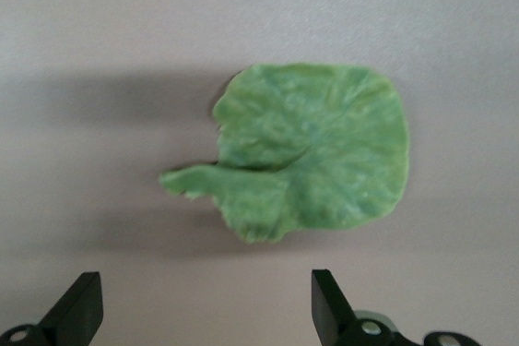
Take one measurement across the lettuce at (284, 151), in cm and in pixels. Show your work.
Physical size ≈ 10.0 cm
Edge pixels: (282, 65), (286, 234)
Size in the image = √((286 - 282)² + (234 - 65)²) = 169 px
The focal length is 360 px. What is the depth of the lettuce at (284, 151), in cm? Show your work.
Distance from the camera = focal length · physical size / size in the image = 360 · 10.0 / 169 = 21.3 cm
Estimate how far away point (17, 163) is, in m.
0.221
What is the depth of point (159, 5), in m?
0.197
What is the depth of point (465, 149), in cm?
20.5
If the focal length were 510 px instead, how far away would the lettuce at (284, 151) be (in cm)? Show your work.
Distance from the camera = focal length · physical size / size in the image = 510 · 10.0 / 169 = 30.2 cm
